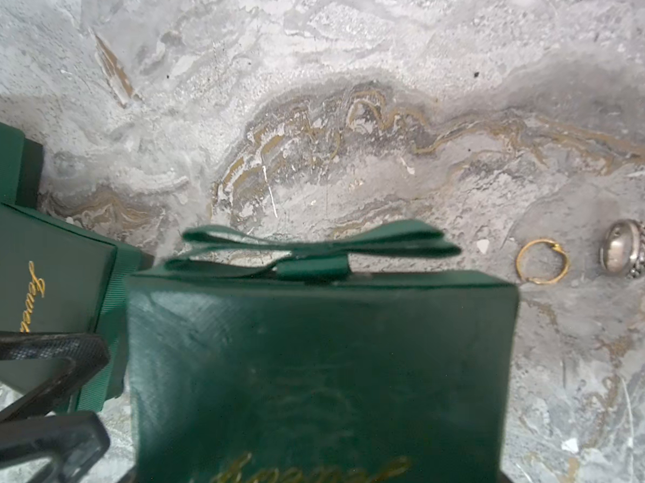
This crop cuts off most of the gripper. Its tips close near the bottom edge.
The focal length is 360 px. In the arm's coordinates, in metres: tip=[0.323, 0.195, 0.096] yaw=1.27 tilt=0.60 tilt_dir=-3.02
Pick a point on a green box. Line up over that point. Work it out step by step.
Green box: pixel (54, 272)
Spot straight below the gripper: (366, 397)
Error right in the picture ≈ -0.153 m
Error up in the picture ≈ 0.057 m
Picture right, in the arm's axes = (cos(yaw), sin(yaw)) = (cos(1.27), sin(1.27)) = (0.296, 0.955)
Picture up, in the arm's axes = (-sin(yaw), cos(yaw)) = (-0.955, 0.296)
Move = error right × picture right + error up × picture up = -0.153 × (0.296, 0.955) + 0.057 × (-0.955, 0.296) = (-0.100, -0.129) m
Target = tip + move = (0.323, 0.195) + (-0.100, -0.129) = (0.223, 0.066) m
Distance to move = √((-0.100)² + (-0.129)²) = 0.163 m
Lined up to begin with (within 0.02 m)? 0.163 ≥ 0.02, so no
